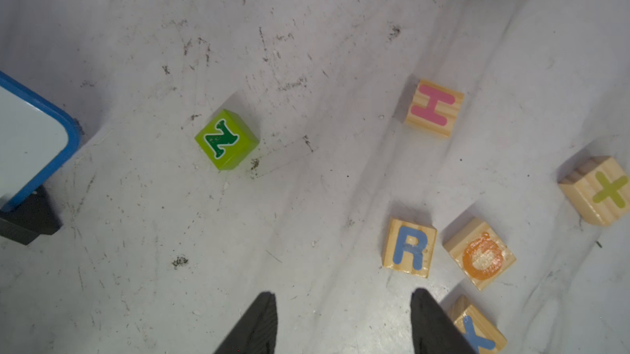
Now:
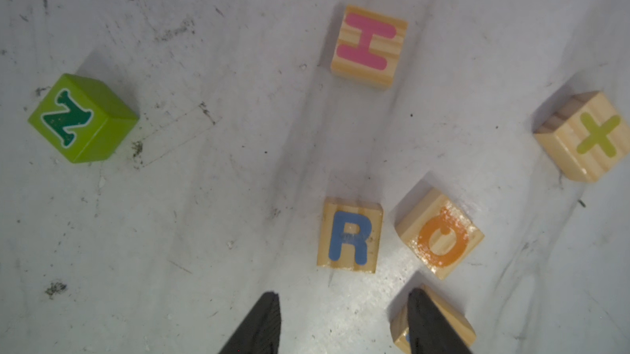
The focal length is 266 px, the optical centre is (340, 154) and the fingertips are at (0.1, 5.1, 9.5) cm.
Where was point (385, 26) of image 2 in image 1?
[447, 95]
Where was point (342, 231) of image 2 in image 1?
[405, 242]
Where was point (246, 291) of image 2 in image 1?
[321, 282]
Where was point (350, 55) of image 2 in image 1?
[420, 114]
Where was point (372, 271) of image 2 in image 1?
[426, 276]
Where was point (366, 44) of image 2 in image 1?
[433, 107]
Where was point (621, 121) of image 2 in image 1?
[629, 181]
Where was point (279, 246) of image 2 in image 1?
[350, 249]
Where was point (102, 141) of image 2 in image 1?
[238, 156]
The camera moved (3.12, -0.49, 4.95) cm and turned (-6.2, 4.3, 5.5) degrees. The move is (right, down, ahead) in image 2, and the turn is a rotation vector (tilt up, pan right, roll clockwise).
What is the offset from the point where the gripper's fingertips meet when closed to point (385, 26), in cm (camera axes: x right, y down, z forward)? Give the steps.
In image 1: (447, 95)
Lens distortion: small
Corrected for the turn = (447, 95) rotated by (6.2, -4.3, -5.5) degrees = (420, 57)
Disparity in x = 420 - 385 = 35 px
Pixels from centre = 420 - 340 = 80 px
Depth = (focal length * move right - pixels from centre * move ahead) / disparity = (266 * 3.12 - 80 * 4.95) / 35 = (829.92 - 396) / 35 = 433.92 / 35 = 12.4 cm
Right of the camera ≈ 2.1 cm
Down from the camera ≈ -5.6 cm
Offset = (right, down, depth) - fingertips = (2.1, -5.6, 12.4) - (0.1, 5.1, 9.5) = (2.0, -10.7, 2.9) cm
If I closed now, would that point be between the fingertips? no
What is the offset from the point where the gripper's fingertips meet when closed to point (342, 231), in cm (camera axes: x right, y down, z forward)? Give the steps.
In image 1: (405, 242)
Lens distortion: small
Corrected for the turn = (405, 242) rotated by (6.2, -4.3, -5.5) degrees = (389, 205)
Disparity in x = 389 - 342 = 47 px
Pixels from centre = 389 - 340 = 49 px
Depth = (focal length * move right - pixels from centre * move ahead) / disparity = (266 * 3.12 - 49 * 4.95) / 47 = (829.92 - 242.55) / 47 = 587.37 / 47 = 12.5 cm
Right of the camera ≈ 0.1 cm
Down from the camera ≈ 3.4 cm
Offset = (right, down, depth) - fingertips = (0.1, 3.4, 12.5) - (0.1, 5.1, 9.5) = (0.0, -1.7, 3.0) cm
If I closed now, would that point be between the fingertips? no
